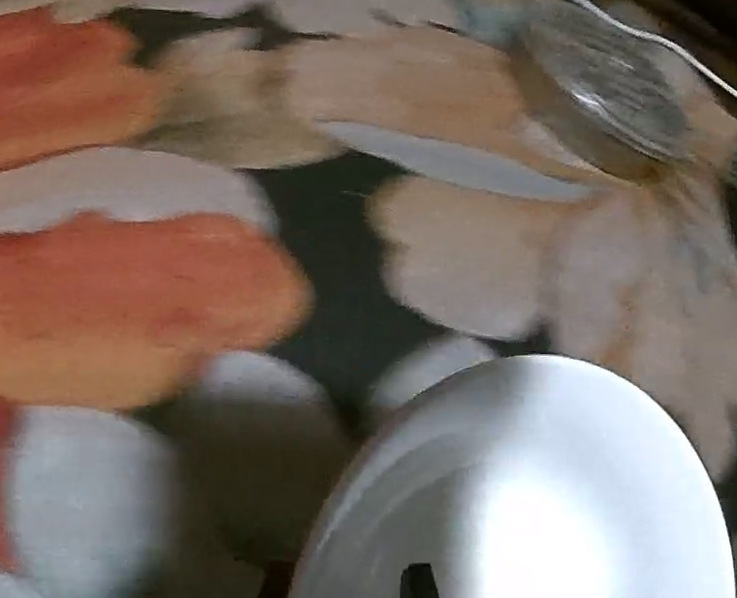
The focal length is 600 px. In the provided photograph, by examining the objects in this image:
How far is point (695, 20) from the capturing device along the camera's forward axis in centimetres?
59.1

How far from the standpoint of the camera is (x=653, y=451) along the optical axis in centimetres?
12.2

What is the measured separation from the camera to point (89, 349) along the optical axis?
0.187 metres

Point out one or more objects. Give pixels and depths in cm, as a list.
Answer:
- floral cloth (22, 290): 18.7 cm

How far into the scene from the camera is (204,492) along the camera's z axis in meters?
0.181

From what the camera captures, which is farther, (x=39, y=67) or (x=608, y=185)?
(x=608, y=185)

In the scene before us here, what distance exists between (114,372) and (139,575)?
6.8cm

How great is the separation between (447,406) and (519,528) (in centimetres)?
4.2

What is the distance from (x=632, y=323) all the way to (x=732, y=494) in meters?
0.113

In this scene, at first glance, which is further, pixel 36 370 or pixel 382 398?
pixel 382 398

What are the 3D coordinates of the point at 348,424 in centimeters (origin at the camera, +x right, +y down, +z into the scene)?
(-0.7, 4.5, 21.0)

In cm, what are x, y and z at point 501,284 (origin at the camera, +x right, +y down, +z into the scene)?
(6.0, -0.8, 26.7)

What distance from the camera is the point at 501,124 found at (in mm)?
323

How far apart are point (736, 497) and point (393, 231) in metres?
0.237

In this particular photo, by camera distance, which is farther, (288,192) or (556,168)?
(556,168)

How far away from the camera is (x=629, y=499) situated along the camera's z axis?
5.04 inches

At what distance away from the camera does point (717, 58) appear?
55.9 cm

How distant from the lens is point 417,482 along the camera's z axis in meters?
0.130
